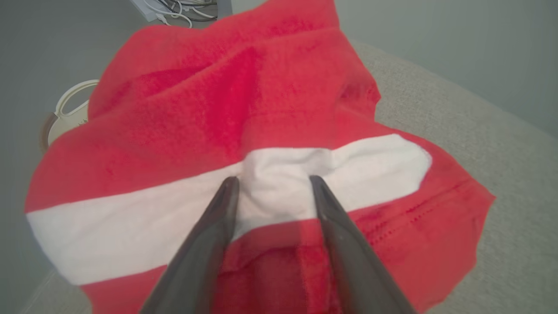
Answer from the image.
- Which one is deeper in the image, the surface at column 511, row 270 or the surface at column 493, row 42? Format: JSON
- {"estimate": "surface at column 493, row 42"}
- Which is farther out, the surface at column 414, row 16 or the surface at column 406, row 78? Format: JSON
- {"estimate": "surface at column 414, row 16"}
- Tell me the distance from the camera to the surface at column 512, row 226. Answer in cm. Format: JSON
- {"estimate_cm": 15.9}
